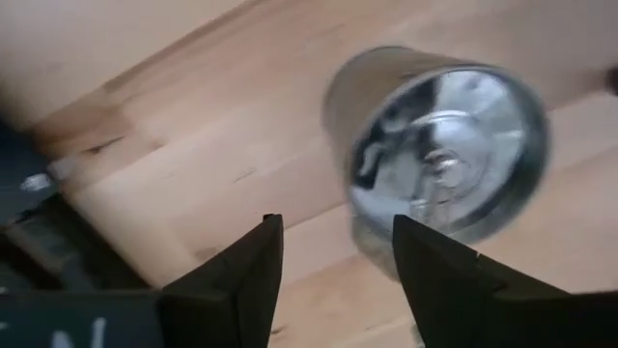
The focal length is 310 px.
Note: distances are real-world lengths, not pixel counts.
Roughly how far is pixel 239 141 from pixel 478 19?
15.8 centimetres

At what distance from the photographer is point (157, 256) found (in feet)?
0.770

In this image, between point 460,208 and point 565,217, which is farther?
point 565,217

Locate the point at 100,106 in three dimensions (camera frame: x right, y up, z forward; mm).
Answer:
(-126, 42, 185)

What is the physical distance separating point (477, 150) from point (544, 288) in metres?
0.079

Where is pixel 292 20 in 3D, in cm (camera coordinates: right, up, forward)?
(-1.1, 8.6, 17.1)

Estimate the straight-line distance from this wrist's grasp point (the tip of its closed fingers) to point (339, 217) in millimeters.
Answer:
119

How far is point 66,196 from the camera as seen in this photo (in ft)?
0.685

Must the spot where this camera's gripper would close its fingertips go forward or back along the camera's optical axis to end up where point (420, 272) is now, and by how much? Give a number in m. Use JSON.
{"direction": "back", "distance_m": 0.025}

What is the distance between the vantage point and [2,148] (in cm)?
16.7

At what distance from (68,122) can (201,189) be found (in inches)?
3.46

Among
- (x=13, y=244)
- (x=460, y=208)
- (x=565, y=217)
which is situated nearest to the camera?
(x=460, y=208)

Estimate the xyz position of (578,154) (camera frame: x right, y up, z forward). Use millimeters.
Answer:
(188, 16, 217)

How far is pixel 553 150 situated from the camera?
8.45 inches

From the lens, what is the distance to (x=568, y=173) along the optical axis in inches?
8.79

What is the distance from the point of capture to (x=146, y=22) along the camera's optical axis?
0.168 meters

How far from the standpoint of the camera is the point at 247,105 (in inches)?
7.49

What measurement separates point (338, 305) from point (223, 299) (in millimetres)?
235

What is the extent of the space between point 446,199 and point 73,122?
0.215 metres

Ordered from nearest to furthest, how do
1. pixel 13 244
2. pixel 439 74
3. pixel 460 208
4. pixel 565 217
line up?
pixel 439 74 → pixel 460 208 → pixel 13 244 → pixel 565 217

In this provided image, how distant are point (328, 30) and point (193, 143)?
0.107 meters

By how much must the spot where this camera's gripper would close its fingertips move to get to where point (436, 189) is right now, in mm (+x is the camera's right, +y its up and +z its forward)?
(44, 14, 24)

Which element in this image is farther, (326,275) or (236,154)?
(326,275)

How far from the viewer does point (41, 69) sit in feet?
0.573

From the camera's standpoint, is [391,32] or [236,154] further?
[236,154]

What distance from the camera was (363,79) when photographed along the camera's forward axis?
15.2 cm

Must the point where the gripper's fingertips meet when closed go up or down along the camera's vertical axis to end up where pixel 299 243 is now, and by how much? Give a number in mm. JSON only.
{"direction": "down", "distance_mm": 30}
